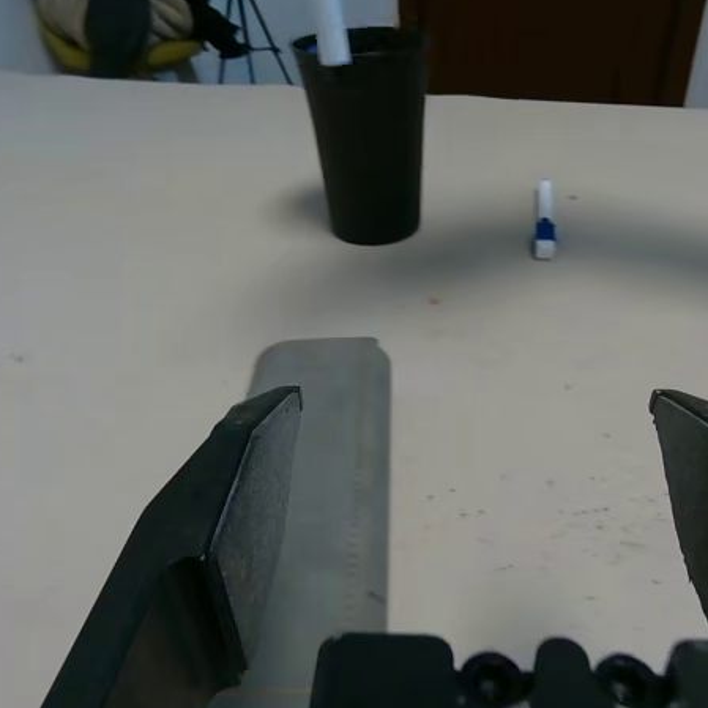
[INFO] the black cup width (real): 60 mm
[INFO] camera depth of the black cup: 342 mm
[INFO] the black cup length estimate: 133 mm
